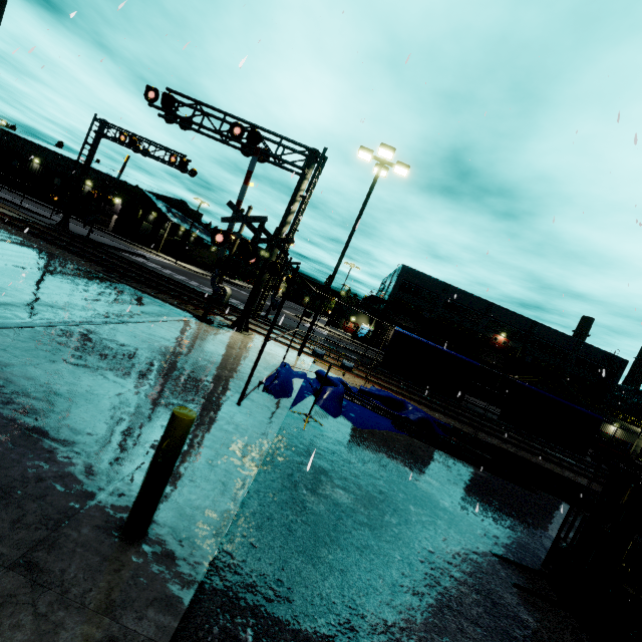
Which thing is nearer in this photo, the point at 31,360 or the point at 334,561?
the point at 334,561

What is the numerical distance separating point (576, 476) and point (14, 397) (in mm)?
20603

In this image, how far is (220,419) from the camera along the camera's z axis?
568 centimetres

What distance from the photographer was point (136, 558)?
8.83 feet

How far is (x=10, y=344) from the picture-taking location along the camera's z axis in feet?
16.8

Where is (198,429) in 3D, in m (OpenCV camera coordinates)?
(-1.93, 1.71, 5.05)

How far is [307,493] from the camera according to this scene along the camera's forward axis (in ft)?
16.1

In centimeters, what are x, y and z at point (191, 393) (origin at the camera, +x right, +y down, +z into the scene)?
(-251, 141, 620)

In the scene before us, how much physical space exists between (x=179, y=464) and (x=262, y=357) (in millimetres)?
7609

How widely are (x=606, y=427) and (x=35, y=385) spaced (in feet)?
209

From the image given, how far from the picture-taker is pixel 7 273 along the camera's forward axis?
9.46 meters

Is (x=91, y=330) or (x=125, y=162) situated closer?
(x=91, y=330)

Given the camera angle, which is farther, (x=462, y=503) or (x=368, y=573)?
(x=462, y=503)

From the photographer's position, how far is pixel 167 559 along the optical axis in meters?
2.79

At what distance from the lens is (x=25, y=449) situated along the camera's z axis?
328cm

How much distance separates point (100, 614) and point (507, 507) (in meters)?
8.79

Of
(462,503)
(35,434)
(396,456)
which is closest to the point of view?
(35,434)

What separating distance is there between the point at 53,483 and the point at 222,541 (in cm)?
173

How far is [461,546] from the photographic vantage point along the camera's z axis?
5316mm

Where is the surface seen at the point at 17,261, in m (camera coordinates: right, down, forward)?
(-10.62, -2.09, 11.23)

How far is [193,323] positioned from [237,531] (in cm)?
974

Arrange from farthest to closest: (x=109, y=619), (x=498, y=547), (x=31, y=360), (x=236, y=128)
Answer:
(x=236, y=128) → (x=498, y=547) → (x=31, y=360) → (x=109, y=619)

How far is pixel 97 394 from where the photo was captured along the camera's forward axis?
480 centimetres
